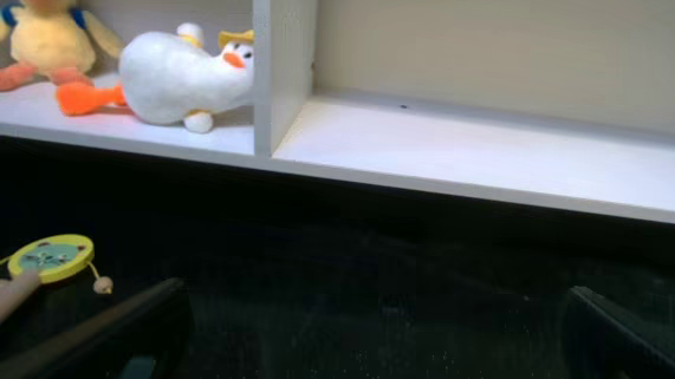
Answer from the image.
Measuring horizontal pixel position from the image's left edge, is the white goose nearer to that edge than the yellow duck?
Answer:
no
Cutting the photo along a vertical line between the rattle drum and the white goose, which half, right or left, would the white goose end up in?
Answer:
right
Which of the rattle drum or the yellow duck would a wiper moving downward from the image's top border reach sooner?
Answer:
the yellow duck
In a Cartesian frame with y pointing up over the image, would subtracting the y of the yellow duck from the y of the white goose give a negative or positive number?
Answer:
negative
